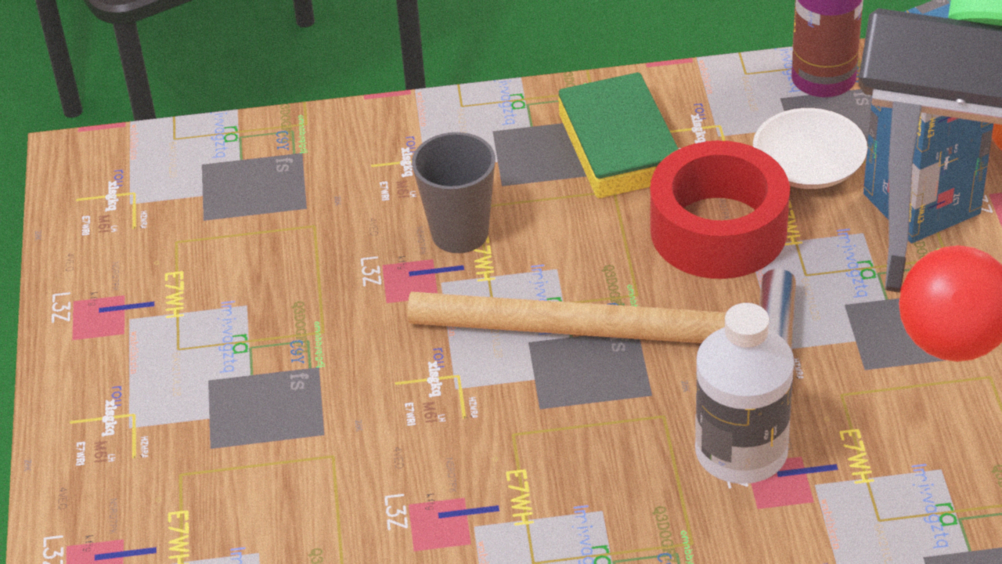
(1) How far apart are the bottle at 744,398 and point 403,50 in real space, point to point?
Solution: It comes to 152 cm.
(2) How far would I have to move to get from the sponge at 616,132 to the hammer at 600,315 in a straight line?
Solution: About 20 cm apart.
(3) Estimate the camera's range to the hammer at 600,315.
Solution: About 171 cm from the camera.
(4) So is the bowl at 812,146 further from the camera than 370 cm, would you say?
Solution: no
